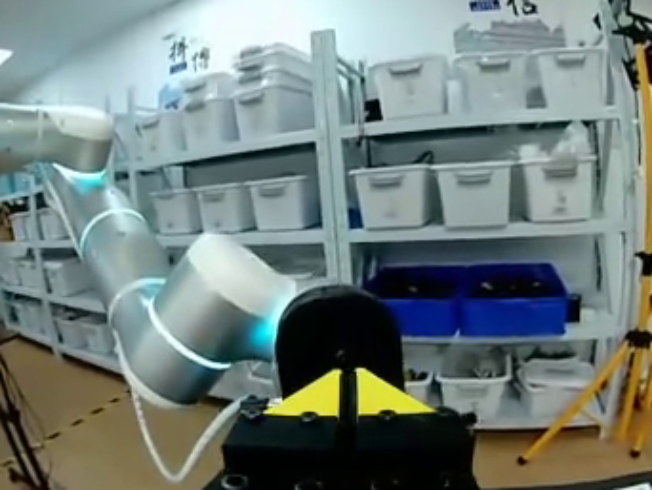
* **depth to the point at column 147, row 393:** 0.33 metres.
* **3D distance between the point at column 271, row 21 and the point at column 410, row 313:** 1.87 metres.
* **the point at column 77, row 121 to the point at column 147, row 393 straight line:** 0.41 metres.
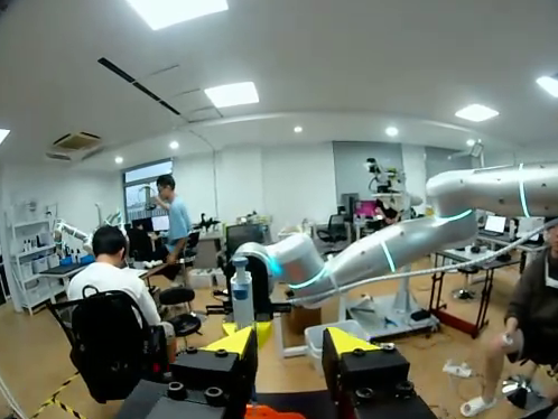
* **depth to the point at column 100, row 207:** 2.29 metres.
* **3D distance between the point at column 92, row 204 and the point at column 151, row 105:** 3.36 metres.
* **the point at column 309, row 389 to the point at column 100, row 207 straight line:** 2.88 metres.
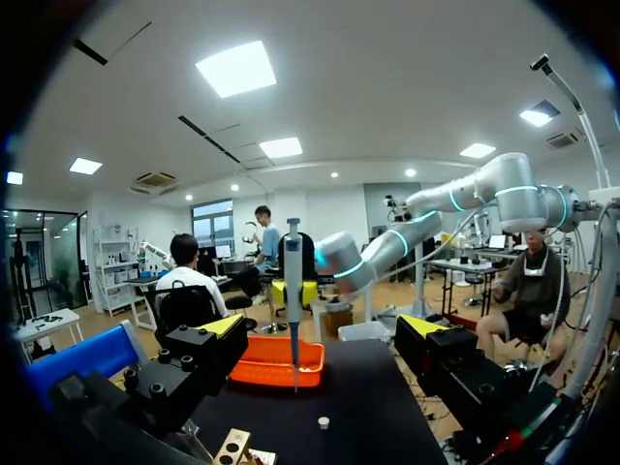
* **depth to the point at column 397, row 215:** 2.23 metres.
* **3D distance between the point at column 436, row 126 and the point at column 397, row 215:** 1.65 metres.
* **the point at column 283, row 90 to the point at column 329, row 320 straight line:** 2.56 metres.
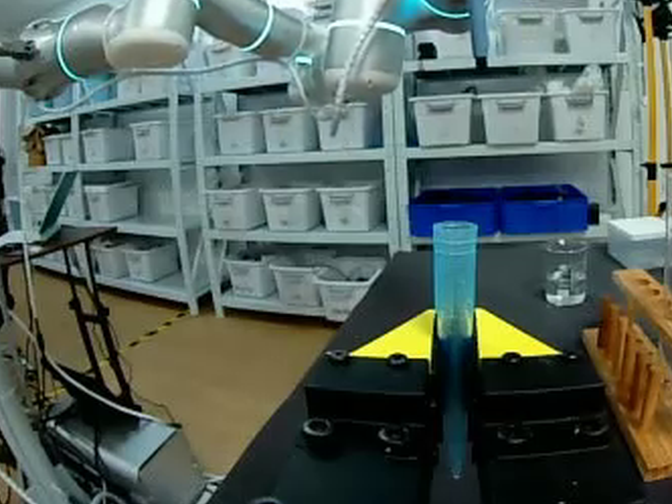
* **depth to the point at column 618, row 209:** 1.92 metres.
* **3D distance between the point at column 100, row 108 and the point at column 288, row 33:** 2.74 metres.
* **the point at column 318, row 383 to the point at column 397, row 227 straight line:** 2.02 metres.
